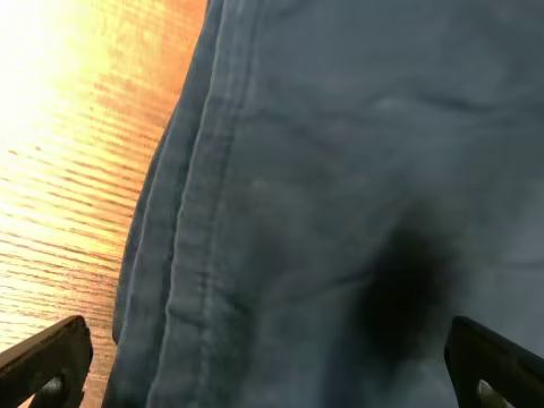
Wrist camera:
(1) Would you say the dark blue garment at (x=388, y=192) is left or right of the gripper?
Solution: Right
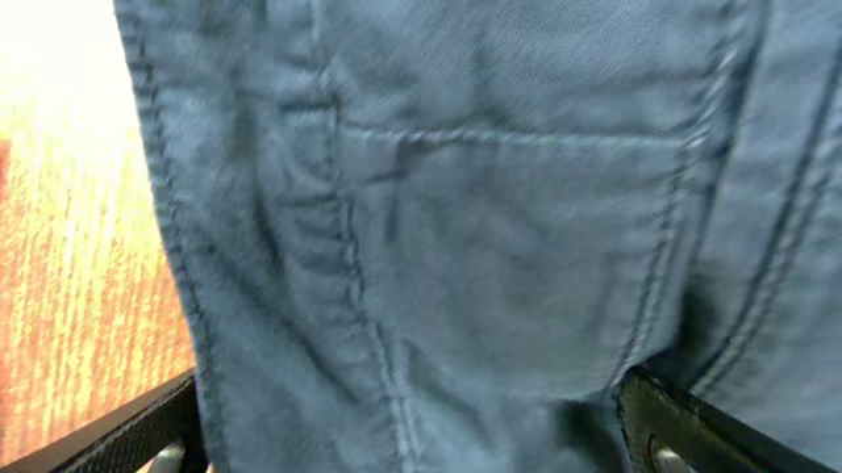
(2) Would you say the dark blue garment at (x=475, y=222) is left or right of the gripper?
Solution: Right
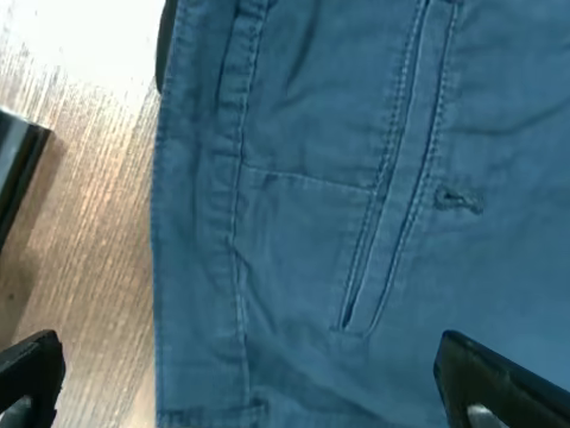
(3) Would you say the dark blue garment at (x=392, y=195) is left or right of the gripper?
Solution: Right
